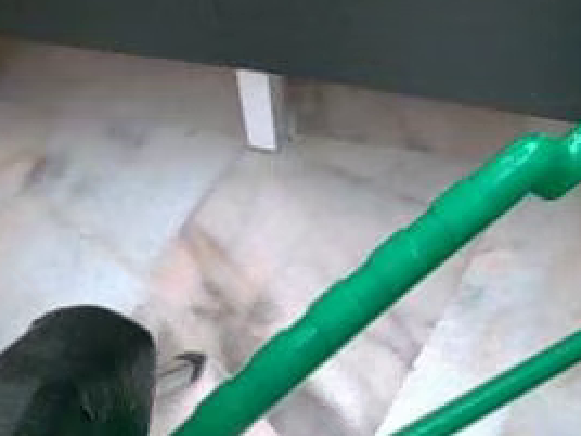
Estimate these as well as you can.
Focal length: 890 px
> Work out how far the surface at (187, 341) is from the surface at (339, 395).
167 mm
> Work out how far the surface at (241, 413) is from the surface at (200, 372).
785 mm
> Work out how far the surface at (109, 280) is from the surface at (79, 244).
64 mm
